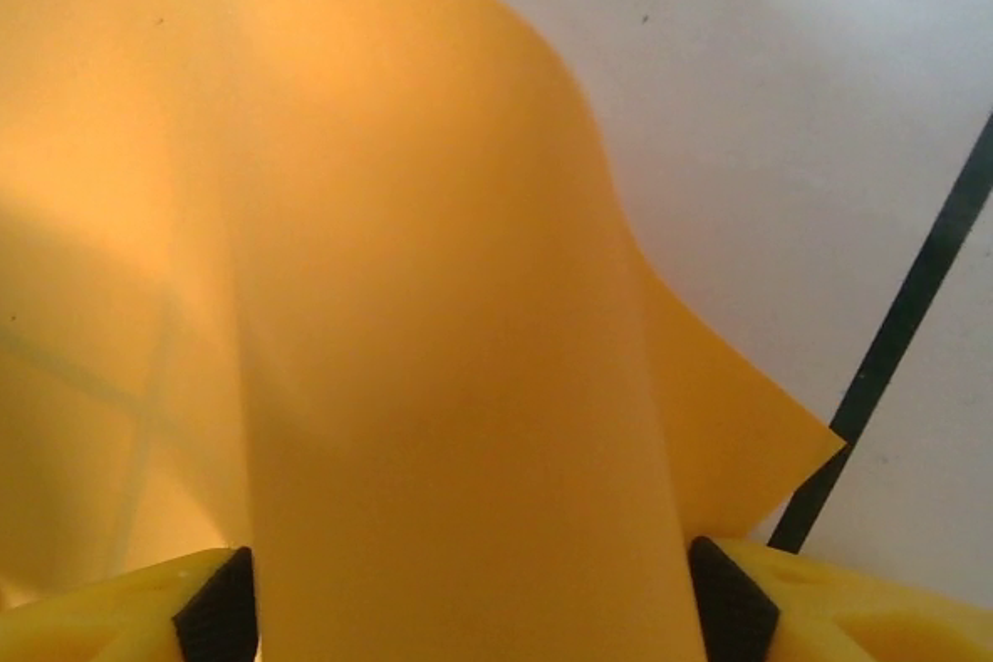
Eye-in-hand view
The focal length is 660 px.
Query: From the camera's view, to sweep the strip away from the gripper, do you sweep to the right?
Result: yes
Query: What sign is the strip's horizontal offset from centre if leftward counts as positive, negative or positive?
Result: negative
